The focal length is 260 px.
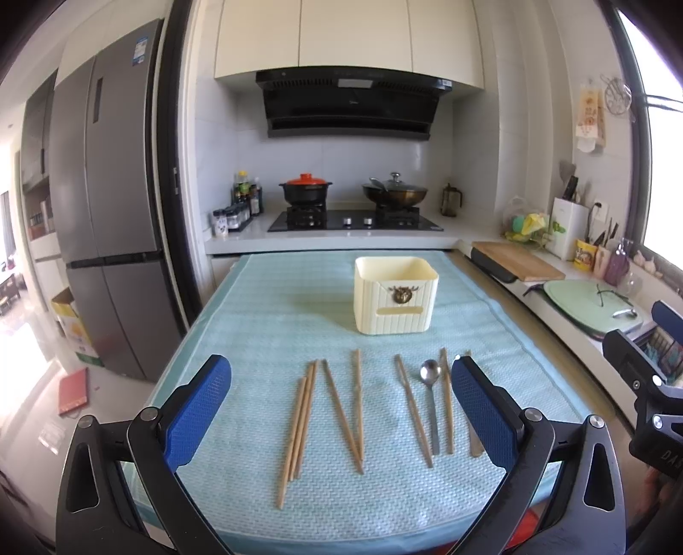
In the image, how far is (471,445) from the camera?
28.8cm

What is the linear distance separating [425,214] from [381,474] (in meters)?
1.375

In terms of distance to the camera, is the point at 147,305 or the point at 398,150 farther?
the point at 398,150

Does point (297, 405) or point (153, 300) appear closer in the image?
point (297, 405)

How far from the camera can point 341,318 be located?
59.7 centimetres

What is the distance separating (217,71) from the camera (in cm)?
79.2

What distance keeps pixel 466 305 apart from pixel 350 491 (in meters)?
0.537

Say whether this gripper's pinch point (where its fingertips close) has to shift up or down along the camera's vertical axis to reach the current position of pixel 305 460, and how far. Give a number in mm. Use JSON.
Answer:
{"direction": "down", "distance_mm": 197}

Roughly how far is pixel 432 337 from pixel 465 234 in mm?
713

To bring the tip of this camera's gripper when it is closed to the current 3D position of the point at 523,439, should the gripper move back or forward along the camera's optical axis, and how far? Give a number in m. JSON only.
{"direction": "back", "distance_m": 0.073}

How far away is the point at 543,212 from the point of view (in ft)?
2.921

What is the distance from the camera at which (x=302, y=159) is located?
53.52 inches

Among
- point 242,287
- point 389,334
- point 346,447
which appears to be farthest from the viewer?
point 242,287

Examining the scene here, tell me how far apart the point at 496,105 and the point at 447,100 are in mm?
476

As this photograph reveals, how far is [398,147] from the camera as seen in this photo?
1.357m

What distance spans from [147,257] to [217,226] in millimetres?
345

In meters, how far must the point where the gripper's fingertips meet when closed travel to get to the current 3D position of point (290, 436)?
0.268

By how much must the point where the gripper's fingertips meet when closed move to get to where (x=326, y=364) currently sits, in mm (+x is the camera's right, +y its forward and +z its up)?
(-24, 334, -113)

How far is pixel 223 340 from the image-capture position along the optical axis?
51.2 centimetres

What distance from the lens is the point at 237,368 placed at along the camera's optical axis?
0.443 m

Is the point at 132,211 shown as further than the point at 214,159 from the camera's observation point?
No

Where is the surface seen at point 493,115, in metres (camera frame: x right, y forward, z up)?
(0.716, 0.891, 0.780)

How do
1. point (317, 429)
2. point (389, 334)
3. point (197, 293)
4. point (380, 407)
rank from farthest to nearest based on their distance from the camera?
point (197, 293) > point (389, 334) > point (380, 407) > point (317, 429)

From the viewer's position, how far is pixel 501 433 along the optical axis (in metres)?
0.064

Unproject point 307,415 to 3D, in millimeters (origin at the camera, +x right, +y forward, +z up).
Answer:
(-48, 356, -198)

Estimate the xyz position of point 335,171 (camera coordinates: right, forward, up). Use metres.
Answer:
(-0.024, 1.403, 0.628)

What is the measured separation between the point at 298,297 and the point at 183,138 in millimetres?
698
